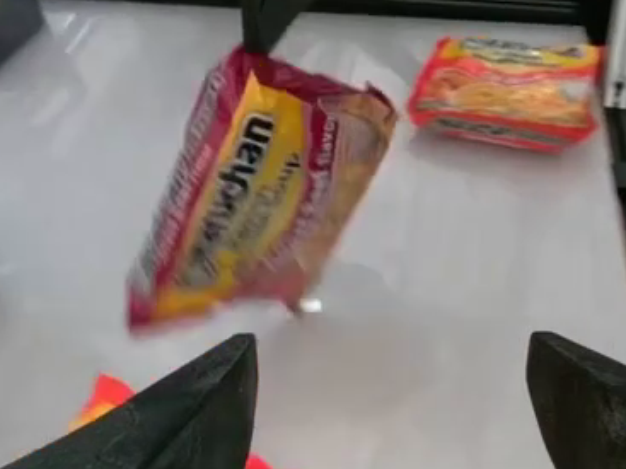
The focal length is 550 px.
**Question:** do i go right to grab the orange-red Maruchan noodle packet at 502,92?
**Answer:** yes

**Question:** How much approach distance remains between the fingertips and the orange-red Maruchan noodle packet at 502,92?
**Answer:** 332 mm

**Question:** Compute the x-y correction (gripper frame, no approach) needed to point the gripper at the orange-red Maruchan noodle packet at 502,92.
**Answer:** 105 mm to the right and 39 mm up

